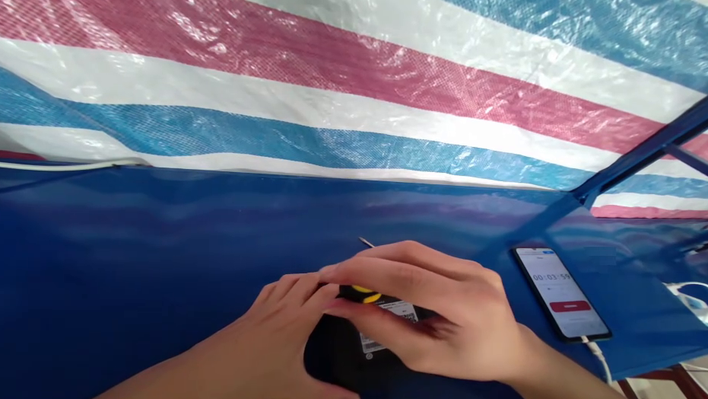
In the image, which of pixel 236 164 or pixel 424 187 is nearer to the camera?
pixel 236 164

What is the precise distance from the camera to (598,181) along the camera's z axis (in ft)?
1.37

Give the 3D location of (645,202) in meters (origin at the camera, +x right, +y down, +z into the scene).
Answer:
(0.874, -0.002, 0.564)

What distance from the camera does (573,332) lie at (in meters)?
0.20

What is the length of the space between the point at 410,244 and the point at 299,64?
314 mm

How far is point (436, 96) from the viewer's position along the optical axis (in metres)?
0.34

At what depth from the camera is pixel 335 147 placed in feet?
1.26

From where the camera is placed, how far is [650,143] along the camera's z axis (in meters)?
0.34

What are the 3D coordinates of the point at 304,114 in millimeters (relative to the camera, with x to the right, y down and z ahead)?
(-57, -140, 352)

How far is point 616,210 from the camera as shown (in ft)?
1.88

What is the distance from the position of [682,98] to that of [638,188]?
1.200ft

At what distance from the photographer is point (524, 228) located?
55.4 cm

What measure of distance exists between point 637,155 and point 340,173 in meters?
0.54

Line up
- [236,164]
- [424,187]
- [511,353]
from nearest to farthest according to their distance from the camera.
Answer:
1. [511,353]
2. [236,164]
3. [424,187]

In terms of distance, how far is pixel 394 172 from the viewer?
44.0 cm

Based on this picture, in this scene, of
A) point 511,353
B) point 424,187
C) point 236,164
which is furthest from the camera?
point 424,187

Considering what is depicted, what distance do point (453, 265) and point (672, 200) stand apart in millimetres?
1050

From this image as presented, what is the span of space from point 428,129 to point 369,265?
14.32 inches

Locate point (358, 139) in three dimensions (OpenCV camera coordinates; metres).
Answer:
(0.011, -0.115, 0.386)

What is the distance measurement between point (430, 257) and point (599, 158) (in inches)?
21.05

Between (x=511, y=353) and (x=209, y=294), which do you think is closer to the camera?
(x=511, y=353)

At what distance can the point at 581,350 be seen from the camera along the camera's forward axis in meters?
0.20

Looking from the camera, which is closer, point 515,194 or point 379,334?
point 379,334
